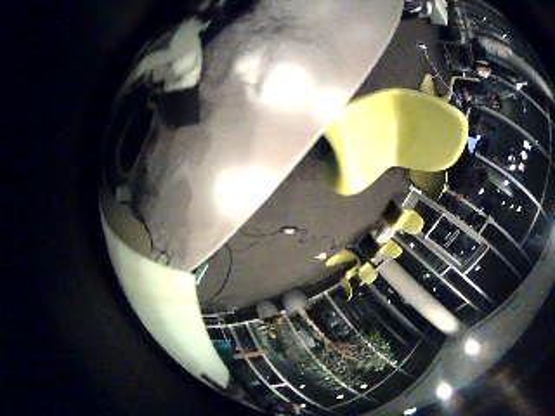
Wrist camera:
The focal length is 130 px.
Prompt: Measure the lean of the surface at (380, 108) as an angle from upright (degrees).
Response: 86

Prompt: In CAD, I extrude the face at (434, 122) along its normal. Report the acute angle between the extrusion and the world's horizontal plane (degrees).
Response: 8

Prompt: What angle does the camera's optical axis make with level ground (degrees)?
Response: 47

